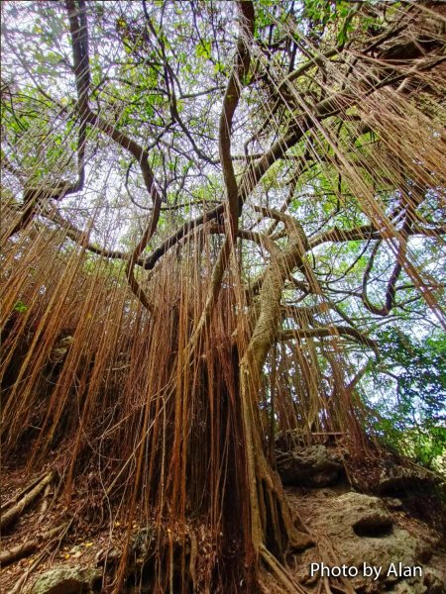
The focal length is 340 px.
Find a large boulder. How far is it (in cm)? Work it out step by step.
Pixel: (309, 466)
Endpoints: (278, 466), (342, 467)
Size in pixels = sqrt((342 - 278)^2 + (467 - 466)^2) = 64 px
True size ≈ 80.0 cm
Distance = focal length * true size / size in pixels = 340 * 80.0 / 64 = 425.0 cm
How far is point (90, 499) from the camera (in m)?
2.970
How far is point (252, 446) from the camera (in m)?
2.913
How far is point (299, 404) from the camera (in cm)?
440.3
